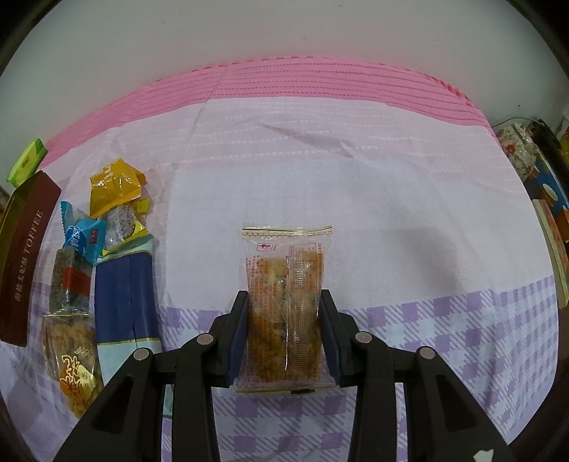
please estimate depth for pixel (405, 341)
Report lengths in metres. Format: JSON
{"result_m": 0.098}
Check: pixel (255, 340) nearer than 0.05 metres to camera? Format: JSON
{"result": false}
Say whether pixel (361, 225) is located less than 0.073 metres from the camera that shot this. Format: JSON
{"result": false}
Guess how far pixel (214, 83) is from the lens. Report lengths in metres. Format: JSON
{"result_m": 0.247}
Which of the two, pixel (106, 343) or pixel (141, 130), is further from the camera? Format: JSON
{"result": "pixel (141, 130)"}
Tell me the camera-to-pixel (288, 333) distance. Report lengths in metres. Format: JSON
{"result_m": 0.096}
